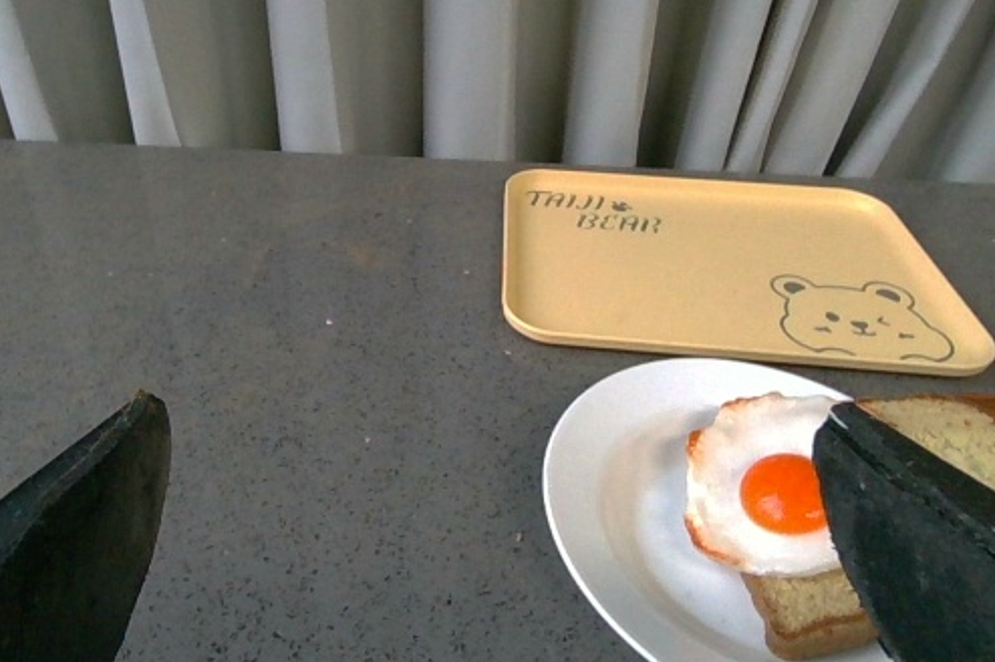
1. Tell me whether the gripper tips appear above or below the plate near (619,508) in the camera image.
The gripper tips appear above the plate near (619,508) in the camera image.
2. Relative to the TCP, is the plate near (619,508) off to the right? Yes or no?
yes
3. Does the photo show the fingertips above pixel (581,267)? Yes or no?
No.
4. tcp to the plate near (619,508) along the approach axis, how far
Roughly 193 mm ahead of the tips.
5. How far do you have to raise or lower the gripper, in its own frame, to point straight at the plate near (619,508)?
The gripper should go 226 mm down.
